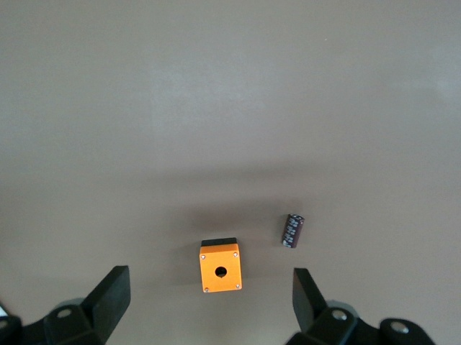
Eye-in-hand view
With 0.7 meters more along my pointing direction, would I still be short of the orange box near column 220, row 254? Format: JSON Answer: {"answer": false}
